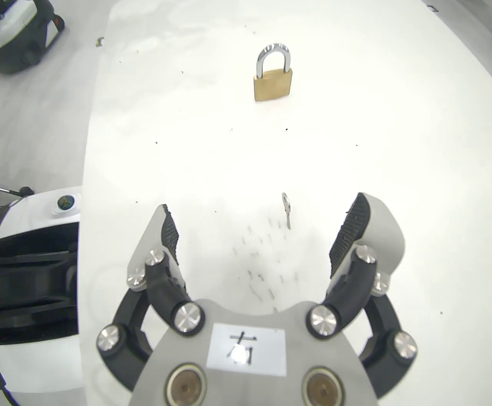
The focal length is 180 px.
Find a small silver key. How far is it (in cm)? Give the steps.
Location: (286, 208)
Edges: (284, 192), (290, 226)
Span in pixels = sqrt((290 - 284)**2 + (226 - 192)**2) = 35 px
Real span ~ 3.4 cm
Depth = focal length * real span / span in pixels = 180 * 3.4 / 35 = 17.5 cm
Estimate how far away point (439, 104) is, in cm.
21.5
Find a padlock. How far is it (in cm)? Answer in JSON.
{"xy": [273, 82], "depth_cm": 20.9}
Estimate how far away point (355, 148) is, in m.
0.202
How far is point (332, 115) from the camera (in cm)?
21.7
